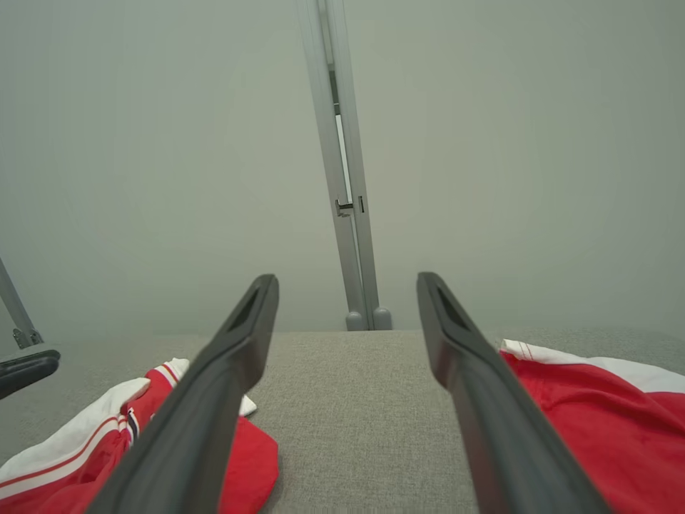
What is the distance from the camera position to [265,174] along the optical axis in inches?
26.69

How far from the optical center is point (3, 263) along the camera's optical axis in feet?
2.724

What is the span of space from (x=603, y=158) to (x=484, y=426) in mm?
622

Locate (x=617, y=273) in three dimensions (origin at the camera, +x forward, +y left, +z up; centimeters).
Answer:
(59.5, -46.9, -2.9)

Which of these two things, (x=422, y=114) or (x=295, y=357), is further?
(x=422, y=114)

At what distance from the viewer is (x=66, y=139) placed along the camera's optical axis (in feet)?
2.294

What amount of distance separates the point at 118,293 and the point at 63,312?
18.7cm

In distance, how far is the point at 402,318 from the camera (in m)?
0.746

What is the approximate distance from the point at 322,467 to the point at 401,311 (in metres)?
0.489

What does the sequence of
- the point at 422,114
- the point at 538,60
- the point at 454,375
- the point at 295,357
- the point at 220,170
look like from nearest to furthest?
the point at 454,375
the point at 295,357
the point at 538,60
the point at 422,114
the point at 220,170

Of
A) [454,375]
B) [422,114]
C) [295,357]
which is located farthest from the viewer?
[422,114]

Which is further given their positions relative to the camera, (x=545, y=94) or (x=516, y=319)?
(x=516, y=319)

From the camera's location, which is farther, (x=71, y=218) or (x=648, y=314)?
(x=71, y=218)

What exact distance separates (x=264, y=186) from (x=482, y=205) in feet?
1.333

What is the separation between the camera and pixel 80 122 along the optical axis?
0.683 meters

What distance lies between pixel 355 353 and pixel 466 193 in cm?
35.3

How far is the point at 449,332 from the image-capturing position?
0.086 m

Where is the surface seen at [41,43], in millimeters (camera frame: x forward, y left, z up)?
(636, 585, 414)

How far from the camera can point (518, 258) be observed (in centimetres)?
62.3

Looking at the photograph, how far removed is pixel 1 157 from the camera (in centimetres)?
73.0

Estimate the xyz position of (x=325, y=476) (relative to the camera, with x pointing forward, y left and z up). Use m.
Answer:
(0.266, 0.013, -0.168)

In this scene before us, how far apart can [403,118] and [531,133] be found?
202 mm

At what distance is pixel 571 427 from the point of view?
23.8 cm
